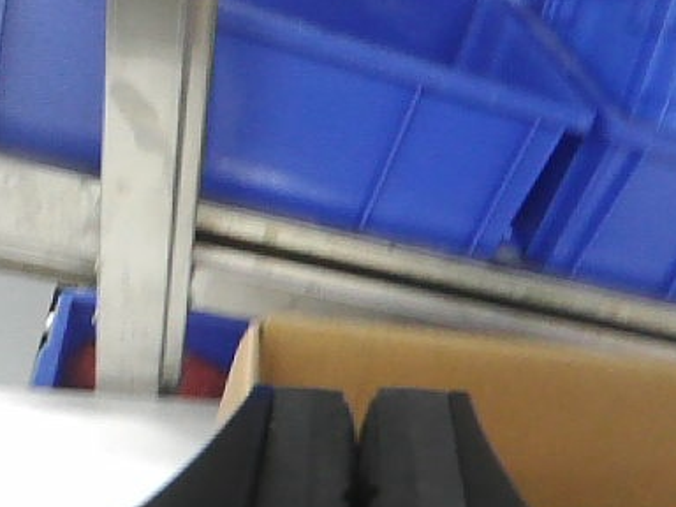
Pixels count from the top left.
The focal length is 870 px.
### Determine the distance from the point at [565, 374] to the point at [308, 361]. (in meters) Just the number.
0.123

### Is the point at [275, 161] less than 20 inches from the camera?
No.

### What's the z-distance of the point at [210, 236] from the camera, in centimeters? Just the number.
67.4

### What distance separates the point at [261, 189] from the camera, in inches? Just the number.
27.0

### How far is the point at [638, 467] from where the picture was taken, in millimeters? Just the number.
439

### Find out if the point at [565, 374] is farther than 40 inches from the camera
No.

